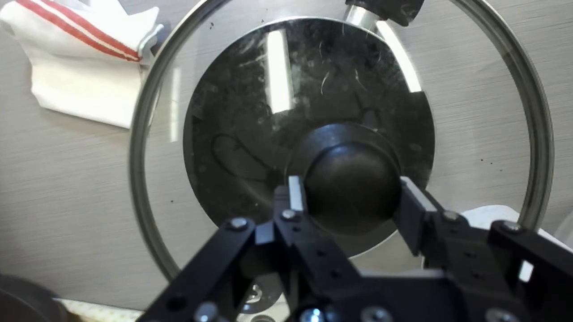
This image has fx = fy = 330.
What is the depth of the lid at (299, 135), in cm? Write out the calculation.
Physical size ~ 25.8 cm
Opposite edges: (131, 141), (550, 127)
Apparent size = sqrt((550 - 131)**2 + (141 - 127)**2) = 419 px
Depth = focal length * physical size / apparent size = 330 * 25.8 / 419 = 20.3 cm
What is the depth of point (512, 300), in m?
0.077
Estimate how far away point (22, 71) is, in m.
0.448
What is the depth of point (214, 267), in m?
0.096
